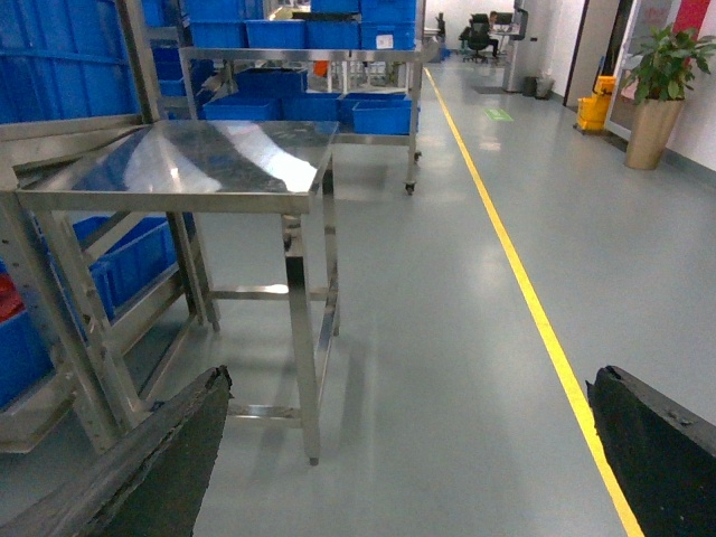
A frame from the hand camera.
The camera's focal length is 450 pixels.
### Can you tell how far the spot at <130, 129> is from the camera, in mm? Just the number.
1238

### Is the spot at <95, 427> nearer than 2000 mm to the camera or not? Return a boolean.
True

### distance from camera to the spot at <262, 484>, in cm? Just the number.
118.2

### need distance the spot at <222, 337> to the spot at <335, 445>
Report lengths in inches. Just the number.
26.8

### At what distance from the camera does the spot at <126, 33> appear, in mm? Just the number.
1214

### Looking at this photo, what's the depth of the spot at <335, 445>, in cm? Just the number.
129.2

